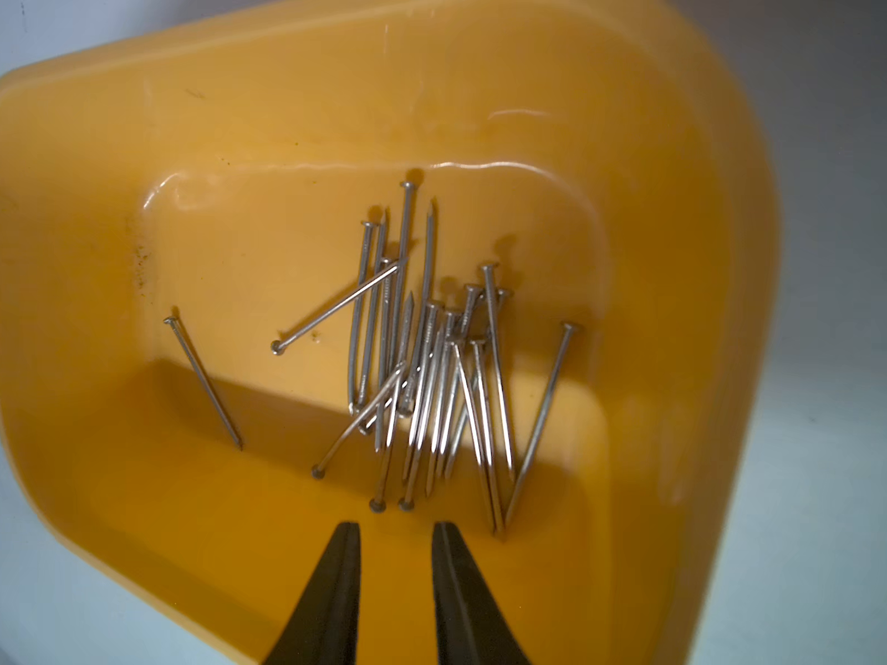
**Question:** Is the nail at pixel (172, 322) on the left or right of the gripper as seen in the photo?
**Answer:** Left for the nail at pixel (172, 322).

**Question:** how far till the fingertips are even with the nail at pixel (172, 322)
[m]
**Answer:** Roughly 0.110 metres ahead of the tips.

**Question:** In the wrist camera's image, what's the vertical gap between the nail at pixel (172, 322) and the gripper's pointing direction (m)?
**Answer:** Shift 0.005 metres up to line up.

